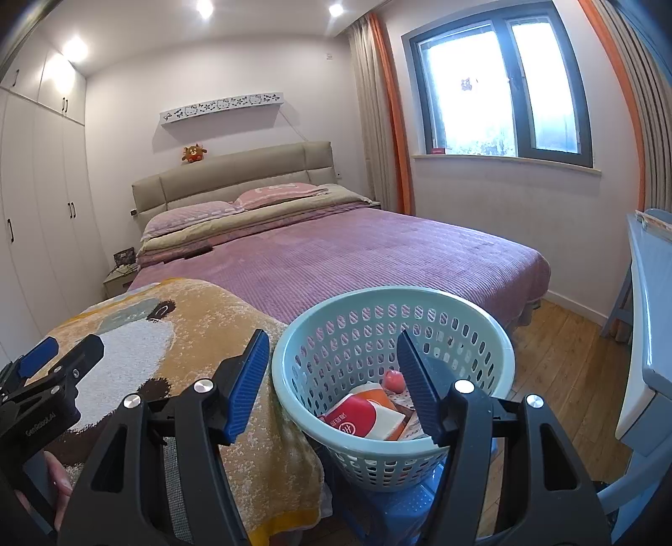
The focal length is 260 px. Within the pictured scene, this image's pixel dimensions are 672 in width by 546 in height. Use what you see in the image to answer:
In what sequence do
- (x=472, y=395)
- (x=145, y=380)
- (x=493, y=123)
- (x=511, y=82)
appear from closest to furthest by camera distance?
(x=472, y=395) < (x=145, y=380) < (x=511, y=82) < (x=493, y=123)

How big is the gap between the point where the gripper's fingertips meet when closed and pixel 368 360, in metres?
0.309

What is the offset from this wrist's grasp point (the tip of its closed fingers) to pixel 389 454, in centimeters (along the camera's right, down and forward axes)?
(3.8, 9.6, 2.3)

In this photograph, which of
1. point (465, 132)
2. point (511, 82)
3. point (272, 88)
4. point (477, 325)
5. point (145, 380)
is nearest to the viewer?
point (145, 380)

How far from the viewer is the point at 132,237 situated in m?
1.851

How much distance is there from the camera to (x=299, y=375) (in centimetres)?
28.9

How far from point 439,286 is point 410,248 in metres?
0.341

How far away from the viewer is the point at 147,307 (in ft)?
1.155

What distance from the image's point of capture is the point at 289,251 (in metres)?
1.178

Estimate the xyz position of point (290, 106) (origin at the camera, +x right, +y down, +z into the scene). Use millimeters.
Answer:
(-455, -1660, 2184)

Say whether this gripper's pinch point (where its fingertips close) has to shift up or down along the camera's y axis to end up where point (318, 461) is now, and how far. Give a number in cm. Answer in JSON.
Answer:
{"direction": "down", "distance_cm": 16.8}

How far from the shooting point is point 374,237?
122.0 cm

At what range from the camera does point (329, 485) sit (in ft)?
0.910

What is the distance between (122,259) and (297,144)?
78.70 inches

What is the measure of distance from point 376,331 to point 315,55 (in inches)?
117.81

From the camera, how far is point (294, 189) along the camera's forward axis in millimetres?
1854

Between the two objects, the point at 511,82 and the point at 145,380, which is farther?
the point at 511,82

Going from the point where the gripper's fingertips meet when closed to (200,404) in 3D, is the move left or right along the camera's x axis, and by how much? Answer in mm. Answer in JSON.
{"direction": "left", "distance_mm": 45}

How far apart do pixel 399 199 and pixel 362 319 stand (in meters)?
2.203

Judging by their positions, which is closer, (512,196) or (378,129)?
(512,196)

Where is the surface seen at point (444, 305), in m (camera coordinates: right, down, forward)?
(0.154, 0.047, 0.345)

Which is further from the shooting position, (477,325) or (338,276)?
(338,276)

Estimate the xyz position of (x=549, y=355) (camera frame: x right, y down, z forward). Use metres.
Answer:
(1.066, 0.416, 0.916)

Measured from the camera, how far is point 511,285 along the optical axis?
750 millimetres

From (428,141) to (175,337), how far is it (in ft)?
7.950

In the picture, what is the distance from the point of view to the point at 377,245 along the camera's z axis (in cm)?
111.3

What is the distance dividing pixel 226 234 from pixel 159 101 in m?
1.628
